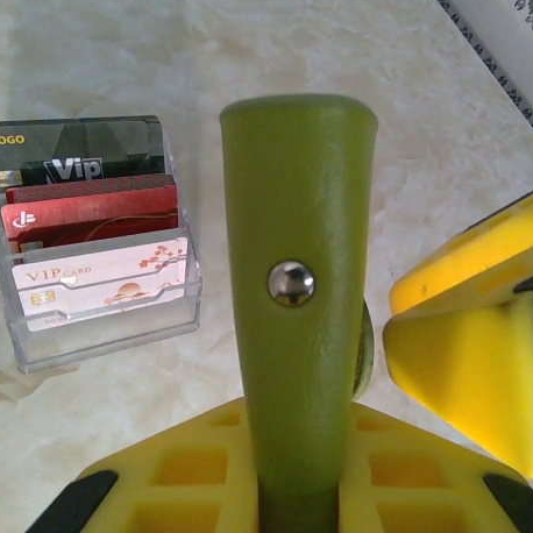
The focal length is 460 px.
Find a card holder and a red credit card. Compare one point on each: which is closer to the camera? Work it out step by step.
Card holder: at (83, 300), depth ~ 26.4 cm
Red credit card: at (26, 194), depth ~ 23.7 cm
Comparison: 23.7 < 26.4
Closer to the camera: red credit card
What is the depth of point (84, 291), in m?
0.259
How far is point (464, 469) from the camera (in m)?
0.066
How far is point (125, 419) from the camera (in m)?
0.268
